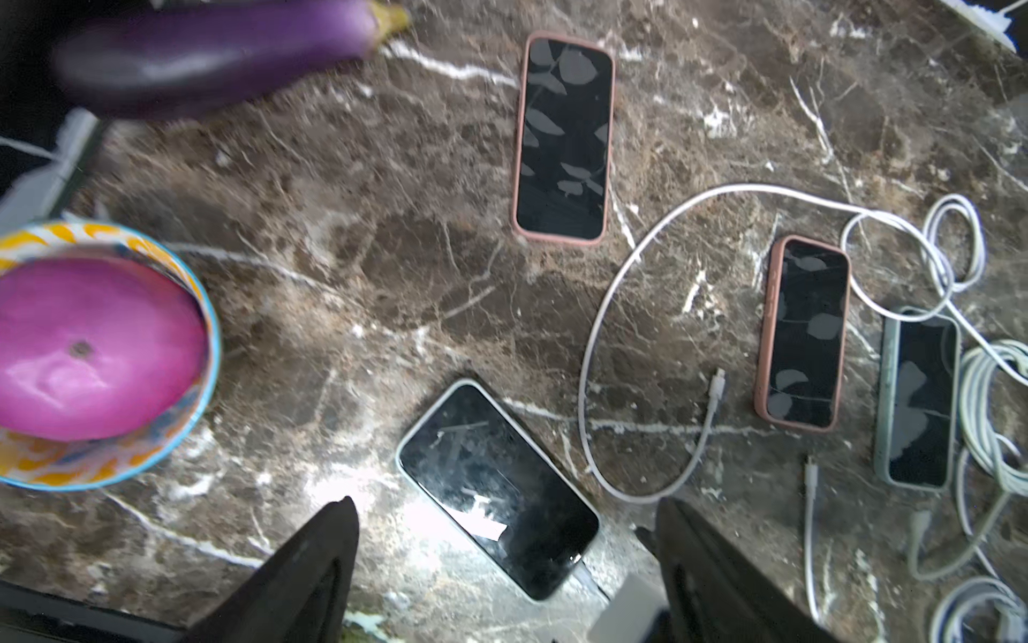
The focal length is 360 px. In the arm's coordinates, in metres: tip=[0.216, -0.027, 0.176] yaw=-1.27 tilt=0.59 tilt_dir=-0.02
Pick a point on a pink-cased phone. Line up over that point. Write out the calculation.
Pink-cased phone: pixel (537, 34)
Where the gripper would land: (457, 411)
Error right in the image ~ 0.062 m
Error up in the image ~ 0.275 m
Image right, in the arm's axes = (cos(yaw), sin(yaw)) = (cos(-1.27), sin(-1.27)) = (0.296, -0.955)
Image up, in the arm's axes = (-sin(yaw), cos(yaw)) = (0.955, 0.296)
Move = error right * image right + error up * image up = 0.062 * (0.296, -0.955) + 0.275 * (0.955, 0.296) = (0.281, 0.022) m
New position = tip + move = (0.216, -0.027) + (0.281, 0.022) = (0.497, -0.005) m
Distance to move = sqrt(0.281**2 + 0.022**2) = 0.282 m
Lined up before the move (within 0.02 m)? 0.282 >= 0.02, so no
